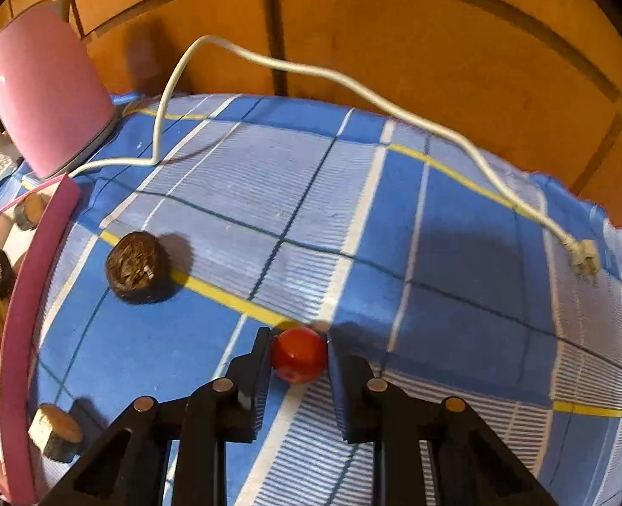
Could you estimate how far the surface at (x=294, y=398) is from the camera? It's roughly 4.3 inches from the lens.
Give the depth of the surface at (x=311, y=71) relative to the camera. Close to 7.1 inches.
Find the real distance, not the image one, between the surface at (x=311, y=71) and the surface at (x=191, y=251). Roughly 6.7 inches in a straight line.
